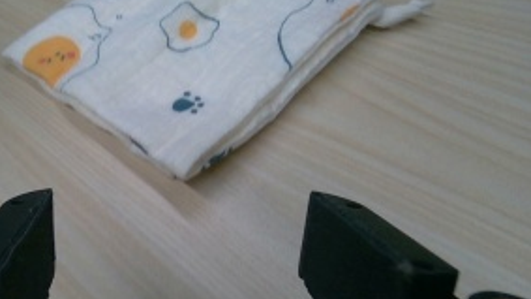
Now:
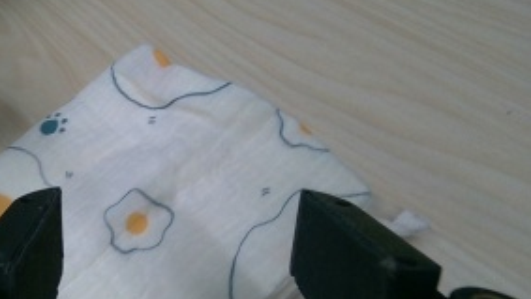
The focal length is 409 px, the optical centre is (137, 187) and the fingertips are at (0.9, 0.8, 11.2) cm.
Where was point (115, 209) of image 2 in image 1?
[169, 19]
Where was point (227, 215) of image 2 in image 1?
[266, 14]
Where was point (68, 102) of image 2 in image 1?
out of view
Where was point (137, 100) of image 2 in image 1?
out of view
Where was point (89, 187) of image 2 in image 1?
[140, 18]
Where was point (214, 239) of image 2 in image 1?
[258, 28]
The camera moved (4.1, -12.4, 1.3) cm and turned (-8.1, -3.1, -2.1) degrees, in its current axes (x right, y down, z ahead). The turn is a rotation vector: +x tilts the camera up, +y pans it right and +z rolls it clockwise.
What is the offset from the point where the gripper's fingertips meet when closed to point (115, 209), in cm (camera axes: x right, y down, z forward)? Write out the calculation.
Same point in image 1: (169, 19)
Lens distortion: small
Without the rotation = (169, 19) rotated by (8.1, 3.1, 2.1) degrees = (202, -53)
Disparity in y = -53 - 209 = -262 px
Pixels from centre = -53 - 187 = -240 px
Depth = (focal length × move down - pixels from centre × move ahead) / disparity = (409 × (-12.4) - (-240) × 1.3) / (-262) = (-5071.6 - (-312)) / (-262) = -4759.6 / (-262) = 18.2 cm
Right of the camera = (x - centre x) × depth / focal length = (115 - 137) × 18.2 / 409 = -1.0 cm
Down from the camera = (y - centre y) × depth / focal length = (209 - 187) × 18.2 / 409 = 1.0 cm
From the fingertips = (right, down, depth) - fingertips = (-1.0, 1.0, 18.2) - (0.9, 0.8, 11.2) = (-1.9, 0.2, 7.0) cm
Between the fingers? no
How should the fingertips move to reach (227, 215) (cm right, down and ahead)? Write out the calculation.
Same point in image 1: (266, 14)
Lens distortion: small
Without the rotation = (266, 14) rotated by (8.1, 3.1, 2.1) degrees = (310, -58)
Disparity in y = -58 - 215 = -273 px
Pixels from centre = -58 - 187 = -245 px
Depth = (focal length × move down - pixels from centre × move ahead) / disparity = (409 × (-12.4) - (-245) × 1.3) / (-273) = (-5071.6 - (-318.5)) / (-273) = -4753.1 / (-273) = 17.4 cm
Right of the camera = (x - centre x) × depth / focal length = (227 - 137) × 17.4 / 409 = 3.8 cm
Down from the camera = (y - centre y) × depth / focal length = (215 - 187) × 17.4 / 409 = 1.2 cm
From the fingertips = (right, down, depth) - fingertips = (3.8, 1.2, 17.4) - (0.9, 0.8, 11.2) = (2.9, 0.4, 6.2) cm
Between the fingers? no
